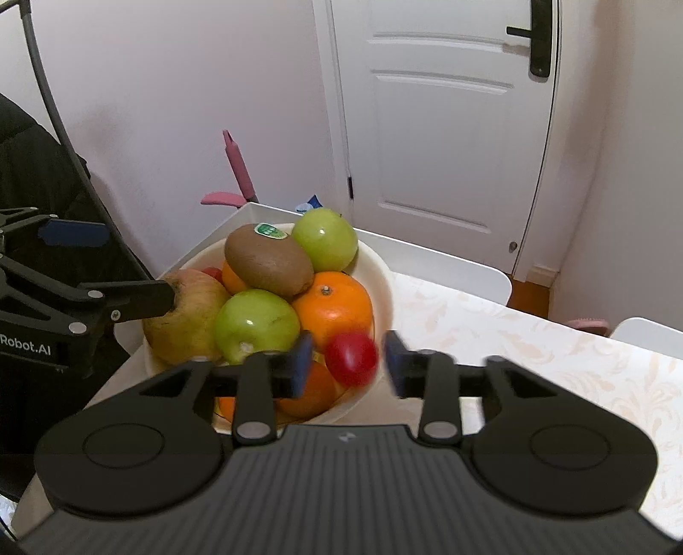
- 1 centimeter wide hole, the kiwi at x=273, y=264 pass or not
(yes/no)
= no
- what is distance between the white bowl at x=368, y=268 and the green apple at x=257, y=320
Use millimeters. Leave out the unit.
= 102
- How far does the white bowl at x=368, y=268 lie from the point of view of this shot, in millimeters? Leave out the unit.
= 240
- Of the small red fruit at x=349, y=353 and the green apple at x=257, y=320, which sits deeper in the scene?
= green apple
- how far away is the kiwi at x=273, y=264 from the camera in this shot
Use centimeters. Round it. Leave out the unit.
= 18
